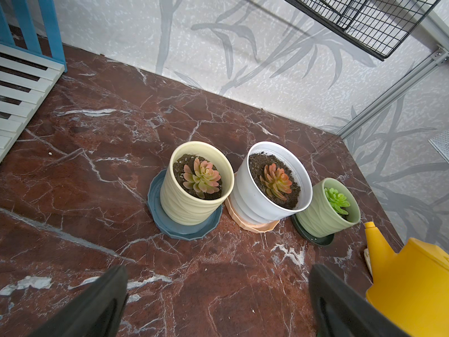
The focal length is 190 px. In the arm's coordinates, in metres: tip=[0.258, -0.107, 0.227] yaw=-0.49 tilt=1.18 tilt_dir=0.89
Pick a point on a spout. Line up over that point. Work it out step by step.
Spout: pixel (381, 252)
Spot straight below the gripper: (149, 307)
Error right in the picture ≈ 0.359 m
Error up in the picture ≈ 0.076 m
Picture right, in the arm's axes = (cos(yaw), sin(yaw)) = (cos(-0.49), sin(-0.49)) = (0.882, -0.471)
Picture up, in the arm's axes = (-sin(yaw), cos(yaw)) = (0.471, 0.882)
Move = error right · picture right + error up · picture up = 0.359 · (0.882, -0.471) + 0.076 · (0.471, 0.882) = (0.352, -0.102) m
Goal = tip + move = (0.258, -0.107) + (0.352, -0.102) = (0.610, -0.209) m
Distance to move = √(0.352² + (-0.102)²) = 0.366 m
Already lined up (within 0.02 m)? 0.366 ≥ 0.02, so no
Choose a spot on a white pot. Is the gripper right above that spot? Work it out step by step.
White pot: pixel (188, 209)
Spot straight below the gripper: (149, 307)
Error right in the picture ≈ 0.022 m
Error up in the picture ≈ 0.106 m
Picture right, in the arm's axes = (cos(yaw), sin(yaw)) = (cos(-0.49), sin(-0.49)) = (0.882, -0.471)
Picture up, in the arm's axes = (-sin(yaw), cos(yaw)) = (0.471, 0.882)
Move = error right · picture right + error up · picture up = 0.022 · (0.882, -0.471) + 0.106 · (0.471, 0.882) = (0.069, 0.083) m
Goal = tip + move = (0.258, -0.107) + (0.069, 0.083) = (0.327, -0.024) m
Distance to move = √(0.069² + 0.083²) = 0.108 m
Lined up (within 0.02 m)? 0.108 ≥ 0.02, so no
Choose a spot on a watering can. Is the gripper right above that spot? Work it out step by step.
Watering can: pixel (426, 290)
Spot straight below the gripper: (149, 307)
Error right in the picture ≈ 0.344 m
Error up in the picture ≈ 0.017 m
Picture right, in the arm's axes = (cos(yaw), sin(yaw)) = (cos(-0.49), sin(-0.49)) = (0.882, -0.471)
Picture up, in the arm's axes = (-sin(yaw), cos(yaw)) = (0.471, 0.882)
Move = error right · picture right + error up · picture up = 0.344 · (0.882, -0.471) + 0.017 · (0.471, 0.882) = (0.311, -0.147) m
Goal = tip + move = (0.258, -0.107) + (0.311, -0.147) = (0.569, -0.254) m
Distance to move = √(0.311² + (-0.147)²) = 0.344 m
Lined up (within 0.02 m)? 0.344 ≥ 0.02, so no
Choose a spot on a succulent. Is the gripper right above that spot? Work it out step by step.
Succulent: pixel (276, 181)
Spot straight below the gripper: (149, 307)
Error right in the picture ≈ 0.169 m
Error up in the picture ≈ 0.170 m
Picture right, in the arm's axes = (cos(yaw), sin(yaw)) = (cos(-0.49), sin(-0.49)) = (0.882, -0.471)
Picture up, in the arm's axes = (-sin(yaw), cos(yaw)) = (0.471, 0.882)
Move = error right · picture right + error up · picture up = 0.169 · (0.882, -0.471) + 0.170 · (0.471, 0.882) = (0.229, 0.070) m
Goal = tip + move = (0.258, -0.107) + (0.229, 0.070) = (0.487, -0.037) m
Distance to move = √(0.229² + 0.070²) = 0.239 m
Lined up (within 0.02 m)? 0.239 ≥ 0.02, so no
